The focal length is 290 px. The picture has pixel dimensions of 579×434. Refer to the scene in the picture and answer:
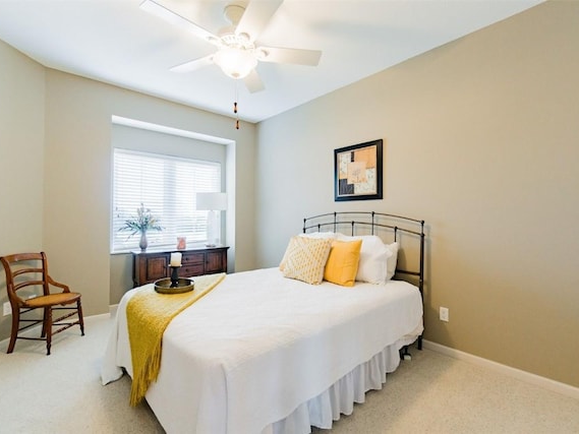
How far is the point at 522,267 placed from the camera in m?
2.21

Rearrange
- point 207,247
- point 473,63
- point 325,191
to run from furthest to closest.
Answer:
point 207,247, point 325,191, point 473,63

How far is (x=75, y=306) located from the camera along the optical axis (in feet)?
10.9

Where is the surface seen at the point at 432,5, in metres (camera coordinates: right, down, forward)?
(1.07, -1.58, 2.15)

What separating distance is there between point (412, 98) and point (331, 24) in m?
1.09

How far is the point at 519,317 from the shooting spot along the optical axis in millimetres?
2231

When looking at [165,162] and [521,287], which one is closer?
[521,287]

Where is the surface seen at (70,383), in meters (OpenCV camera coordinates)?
(-1.61, 1.23, 2.17)

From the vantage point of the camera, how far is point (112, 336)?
7.29 feet

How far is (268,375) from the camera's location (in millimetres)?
1368

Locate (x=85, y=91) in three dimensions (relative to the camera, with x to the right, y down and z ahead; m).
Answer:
(-2.35, -1.45, 3.40)

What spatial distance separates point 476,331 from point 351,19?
109 inches

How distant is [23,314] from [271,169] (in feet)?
11.1

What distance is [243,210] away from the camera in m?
4.85

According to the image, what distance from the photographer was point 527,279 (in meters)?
2.19

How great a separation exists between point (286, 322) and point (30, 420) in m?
1.68

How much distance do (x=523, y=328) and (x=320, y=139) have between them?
2.83 metres

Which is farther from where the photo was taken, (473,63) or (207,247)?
(207,247)

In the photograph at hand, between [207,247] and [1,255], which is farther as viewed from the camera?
[207,247]

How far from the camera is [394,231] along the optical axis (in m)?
3.03

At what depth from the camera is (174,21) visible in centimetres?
184

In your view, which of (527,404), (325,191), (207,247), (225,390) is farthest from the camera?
(207,247)

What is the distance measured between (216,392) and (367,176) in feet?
8.63
